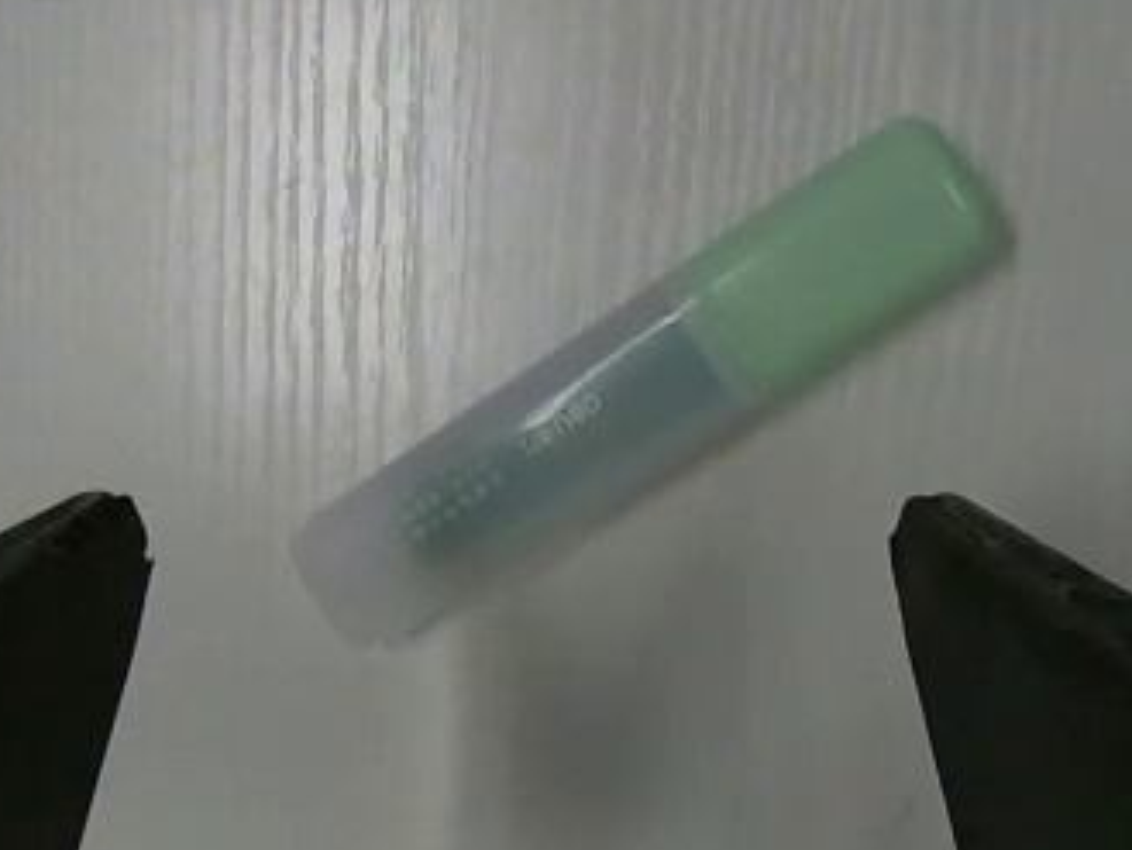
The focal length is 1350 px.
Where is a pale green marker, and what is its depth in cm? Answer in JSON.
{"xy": [892, 225], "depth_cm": 19.5}
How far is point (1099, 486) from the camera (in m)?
0.200
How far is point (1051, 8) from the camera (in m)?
0.198
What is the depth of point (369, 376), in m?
0.215
